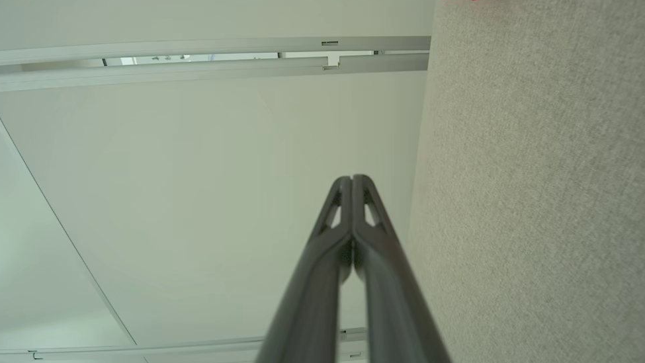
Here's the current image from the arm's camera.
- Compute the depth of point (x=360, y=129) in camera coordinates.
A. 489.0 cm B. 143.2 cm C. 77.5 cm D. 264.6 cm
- C
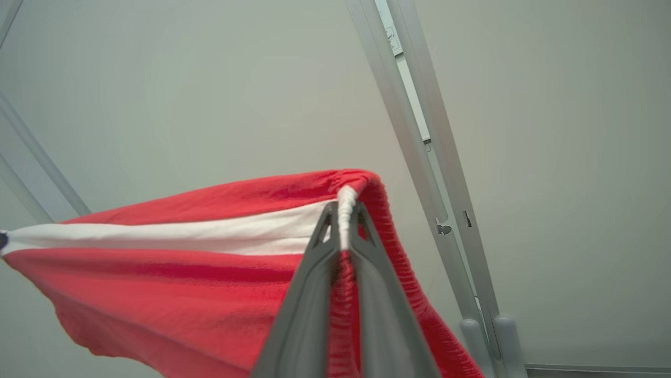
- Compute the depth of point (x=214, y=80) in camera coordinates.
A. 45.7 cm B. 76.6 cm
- A
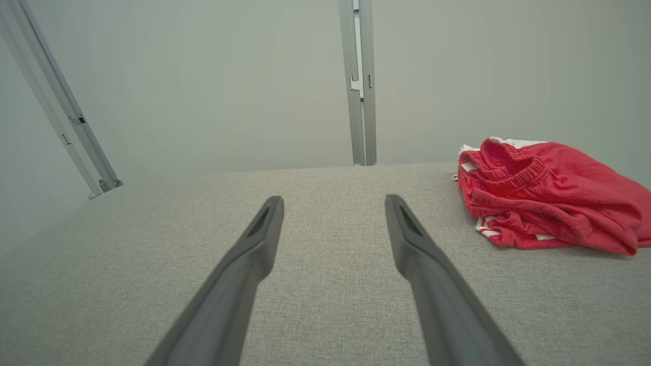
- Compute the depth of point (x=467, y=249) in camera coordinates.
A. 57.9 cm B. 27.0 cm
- B
